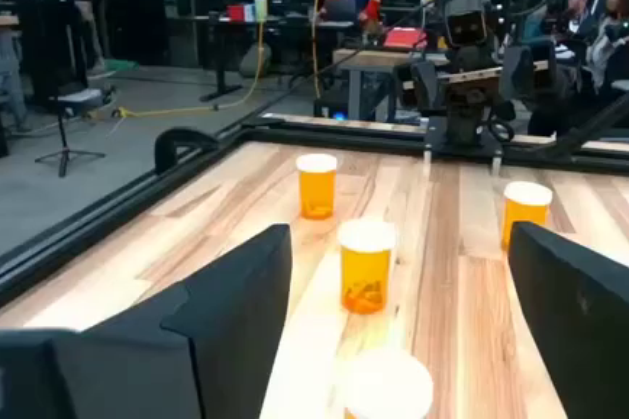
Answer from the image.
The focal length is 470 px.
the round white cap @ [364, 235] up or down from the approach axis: down
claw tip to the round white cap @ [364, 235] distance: 27.0 centimetres
